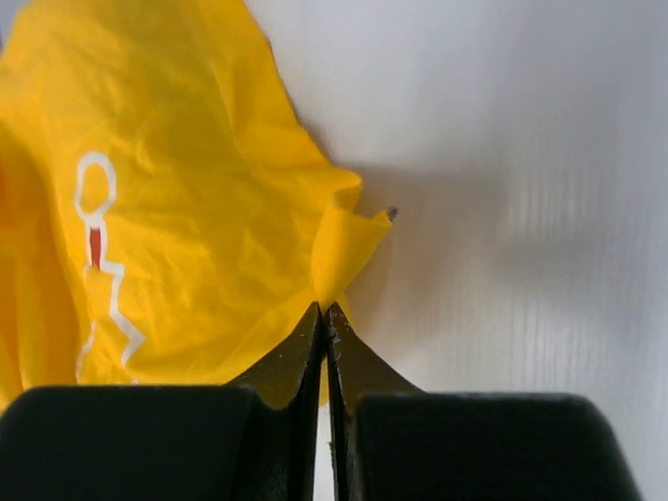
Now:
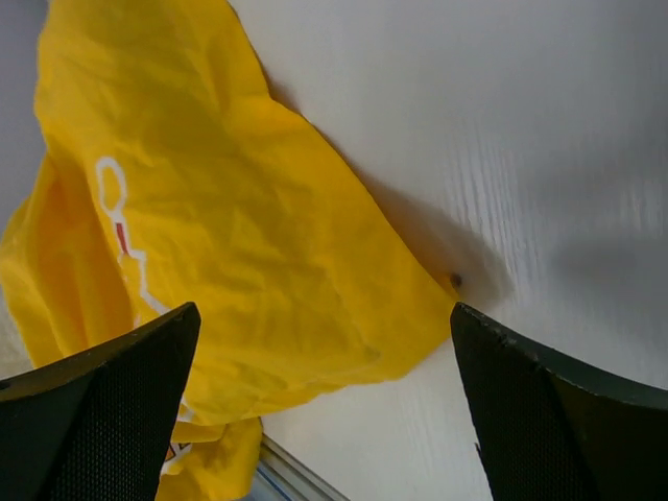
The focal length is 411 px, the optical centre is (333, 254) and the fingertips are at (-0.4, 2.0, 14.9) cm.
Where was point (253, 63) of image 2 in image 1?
[280, 94]
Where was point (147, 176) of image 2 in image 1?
[145, 182]
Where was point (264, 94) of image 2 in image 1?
[290, 127]
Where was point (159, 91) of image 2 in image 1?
[174, 96]
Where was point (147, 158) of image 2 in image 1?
[148, 162]
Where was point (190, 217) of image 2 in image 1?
[190, 235]
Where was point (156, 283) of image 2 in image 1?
[133, 303]
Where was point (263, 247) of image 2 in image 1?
[274, 278]
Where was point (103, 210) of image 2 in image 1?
[77, 212]
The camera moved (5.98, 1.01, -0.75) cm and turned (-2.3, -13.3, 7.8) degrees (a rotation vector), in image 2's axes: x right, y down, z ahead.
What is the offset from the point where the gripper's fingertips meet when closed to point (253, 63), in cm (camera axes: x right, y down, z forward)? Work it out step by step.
Same point in image 1: (280, 94)
Lens distortion: small
Without the rotation = (280, 94) rotated by (2.3, 13.3, -7.8) degrees = (353, 79)
Shift in x = 353 − 253 = 100 px
Pixels from centre = 353 − 333 = 20 px
Depth = (focal length × move right − pixels from centre × move ahead) ÷ shift = (411 × 5.98 − 20 × (-0.75)) ÷ 100 = (2457.78 − (-15)) ÷ 100 = 2472.78 ÷ 100 = 24.7 cm
Right of the camera = (x − centre x) × depth ÷ focal length = (253 − 333) × 24.7 ÷ 411 = -4.8 cm
Down from the camera = (y − centre y) × depth ÷ focal length = (63 − 254) × 24.7 ÷ 411 = -11.5 cm
Offset = (right, down, depth) − fingertips = (-4.8, -11.5, 24.7) − (-0.4, 2.0, 14.9) = (-4.4, -13.5, 9.8) cm
Between the fingers? no
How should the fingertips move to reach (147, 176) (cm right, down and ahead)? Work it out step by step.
Same point in image 1: (145, 182)
Lens distortion: small
Without the rotation = (145, 182) rotated by (2.3, 13.3, -7.8) degrees = (242, 189)
Shift in x = 242 − 147 = 95 px
Pixels from centre = 242 − 333 = -91 px
Depth = (focal length × move right − pixels from centre × move ahead) ÷ shift = (411 × 5.98 − (-91) × (-0.75)) ÷ 95 = (2457.78 − 68.25) ÷ 95 = 2389.53 ÷ 95 = 25.2 cm
Right of the camera = (x − centre x) × depth ÷ focal length = (147 − 333) × 25.2 ÷ 411 = -11.4 cm
Down from the camera = (y − centre y) × depth ÷ focal length = (176 − 254) × 25.2 ÷ 411 = -4.8 cm
Offset = (right, down, depth) − fingertips = (-11.4, -4.8, 25.2) − (-0.4, 2.0, 14.9) = (-11.0, -6.8, 10.3) cm
Between the fingers? no
